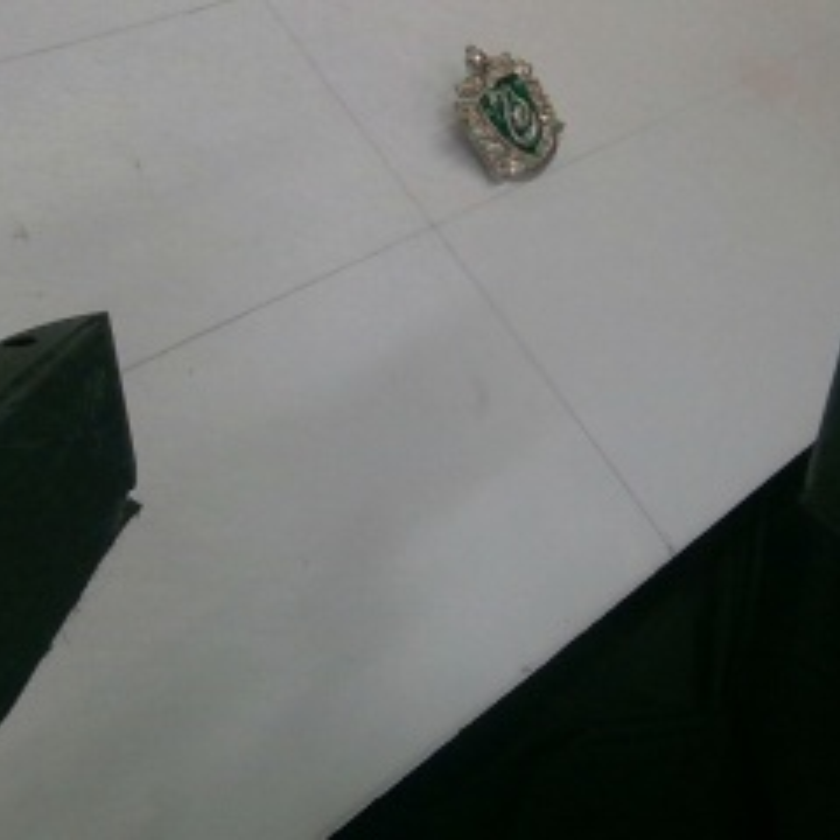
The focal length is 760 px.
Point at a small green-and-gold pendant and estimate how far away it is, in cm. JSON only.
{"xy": [509, 124], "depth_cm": 22.0}
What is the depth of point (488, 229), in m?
0.215
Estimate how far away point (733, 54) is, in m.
0.272
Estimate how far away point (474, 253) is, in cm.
21.1
